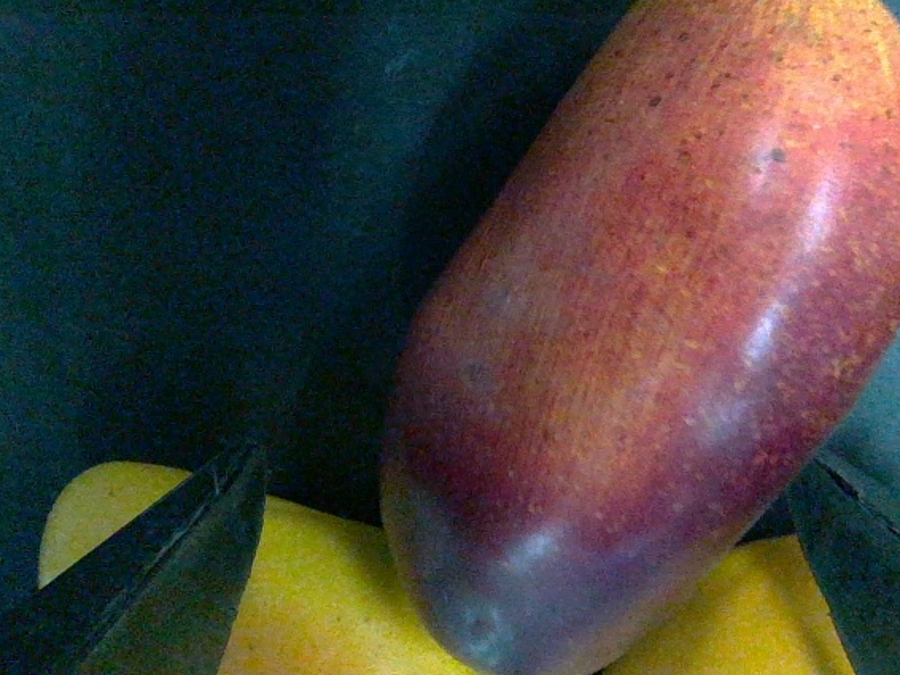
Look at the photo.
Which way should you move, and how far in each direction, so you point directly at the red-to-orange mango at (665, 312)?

right: 1.3 cm, up: 3.5 cm

